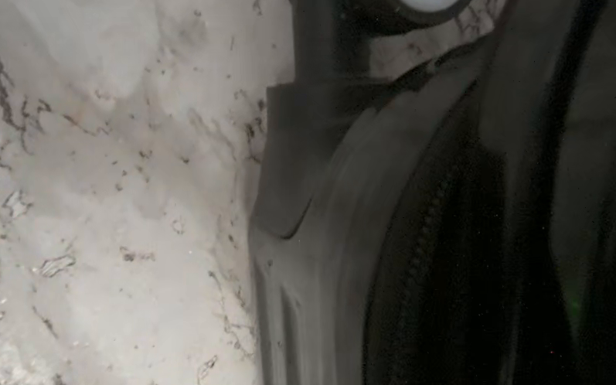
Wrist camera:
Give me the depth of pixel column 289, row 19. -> 194 mm
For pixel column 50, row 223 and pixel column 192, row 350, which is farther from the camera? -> pixel column 192, row 350
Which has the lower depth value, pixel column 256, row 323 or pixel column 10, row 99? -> pixel column 10, row 99
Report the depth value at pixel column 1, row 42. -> 159 mm
